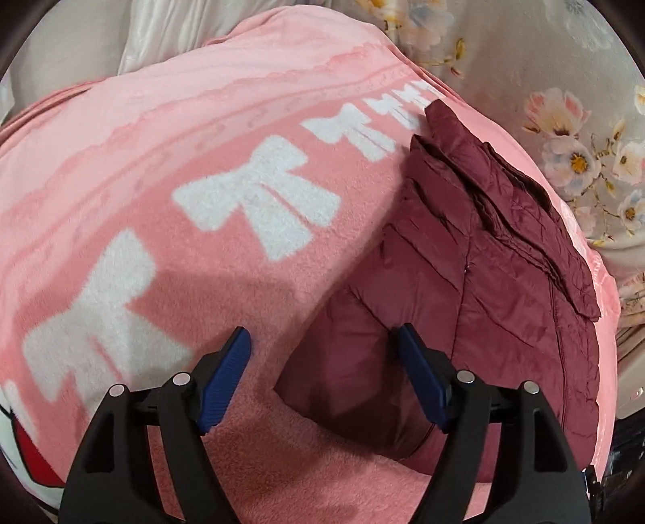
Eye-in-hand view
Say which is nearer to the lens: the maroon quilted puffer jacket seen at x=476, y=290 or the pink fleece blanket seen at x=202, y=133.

the maroon quilted puffer jacket

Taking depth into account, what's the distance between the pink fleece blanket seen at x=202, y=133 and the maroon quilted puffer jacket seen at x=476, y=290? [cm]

26 centimetres

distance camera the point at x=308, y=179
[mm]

190 millimetres

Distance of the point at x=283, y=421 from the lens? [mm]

104 millimetres

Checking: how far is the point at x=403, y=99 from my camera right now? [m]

0.39 metres

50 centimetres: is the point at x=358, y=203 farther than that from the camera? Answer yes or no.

no

